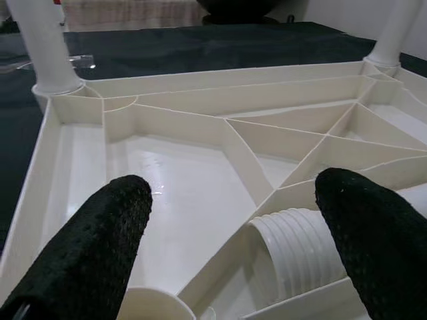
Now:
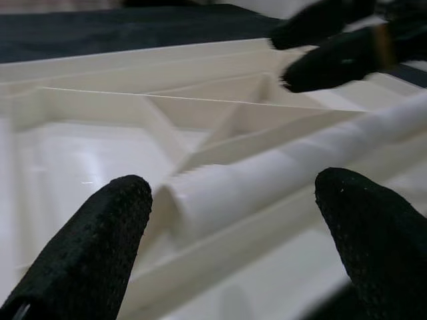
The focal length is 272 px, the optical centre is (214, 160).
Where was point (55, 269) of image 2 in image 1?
on the gripper
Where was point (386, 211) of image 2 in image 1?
on the gripper
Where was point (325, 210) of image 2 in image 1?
on the gripper
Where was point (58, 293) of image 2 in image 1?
on the gripper
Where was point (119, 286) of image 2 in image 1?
on the gripper
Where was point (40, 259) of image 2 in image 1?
on the gripper
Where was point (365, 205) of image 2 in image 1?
on the gripper
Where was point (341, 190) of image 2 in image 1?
on the gripper
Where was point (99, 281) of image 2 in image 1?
on the gripper
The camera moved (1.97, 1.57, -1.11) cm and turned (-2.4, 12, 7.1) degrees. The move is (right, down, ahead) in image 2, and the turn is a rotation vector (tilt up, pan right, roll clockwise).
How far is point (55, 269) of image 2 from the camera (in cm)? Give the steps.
Same point in image 1: it moves with the camera, so can't triangulate
Depth ~ 5.5 cm
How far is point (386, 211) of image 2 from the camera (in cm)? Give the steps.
Same point in image 1: it moves with the camera, so can't triangulate
Depth ~ 6.7 cm
